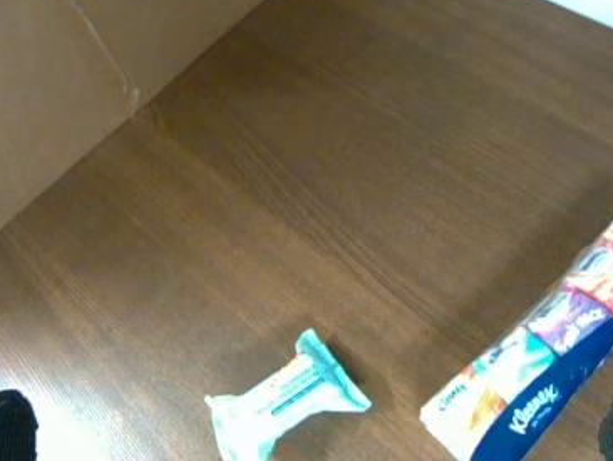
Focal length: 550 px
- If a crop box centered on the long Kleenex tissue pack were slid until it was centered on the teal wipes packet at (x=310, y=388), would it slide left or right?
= left
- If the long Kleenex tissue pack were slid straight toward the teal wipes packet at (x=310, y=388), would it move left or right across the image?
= left
